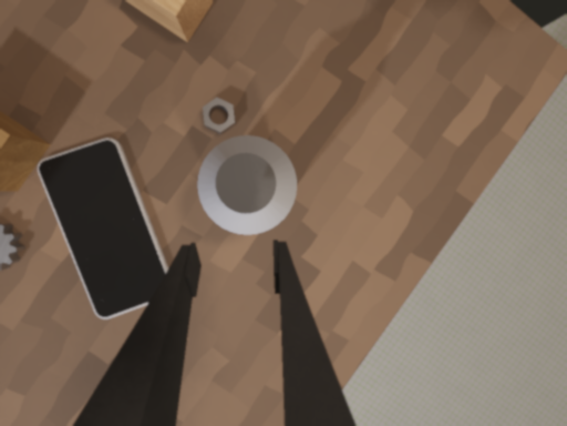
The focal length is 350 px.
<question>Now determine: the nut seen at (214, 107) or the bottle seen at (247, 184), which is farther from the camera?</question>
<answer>nut</answer>
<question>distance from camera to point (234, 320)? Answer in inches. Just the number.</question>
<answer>12.8</answer>
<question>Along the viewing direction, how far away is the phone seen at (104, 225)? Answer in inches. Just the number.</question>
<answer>12.0</answer>
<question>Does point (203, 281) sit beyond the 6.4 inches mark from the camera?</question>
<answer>Yes</answer>
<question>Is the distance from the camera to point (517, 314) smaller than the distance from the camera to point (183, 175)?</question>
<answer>No</answer>
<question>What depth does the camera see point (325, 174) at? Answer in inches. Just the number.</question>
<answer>12.8</answer>
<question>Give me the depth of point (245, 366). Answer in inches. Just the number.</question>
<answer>13.0</answer>
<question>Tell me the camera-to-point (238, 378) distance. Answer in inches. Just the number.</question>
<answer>13.0</answer>
